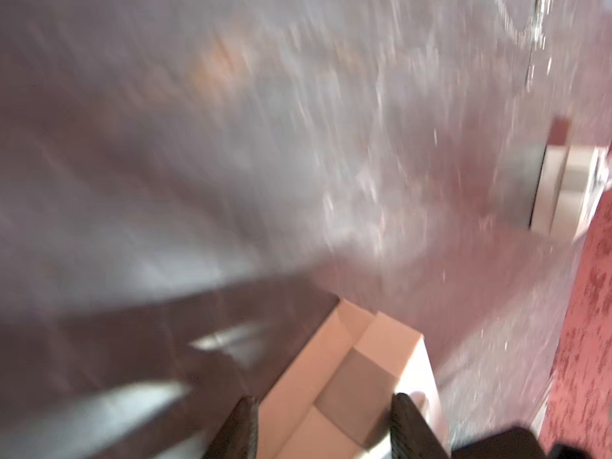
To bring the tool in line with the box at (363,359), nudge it right.
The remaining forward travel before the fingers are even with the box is 17 mm.
